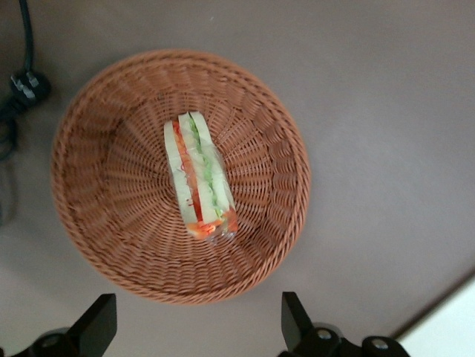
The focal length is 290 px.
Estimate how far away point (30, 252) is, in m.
0.383
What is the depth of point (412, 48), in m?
0.338
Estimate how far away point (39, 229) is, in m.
0.377
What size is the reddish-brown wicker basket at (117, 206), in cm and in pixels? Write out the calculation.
True size ≈ 28.0 cm
Edges: (88, 84), (273, 269)
Size in pixels = √((273 - 88)² + (269 - 84)²) = 262 px
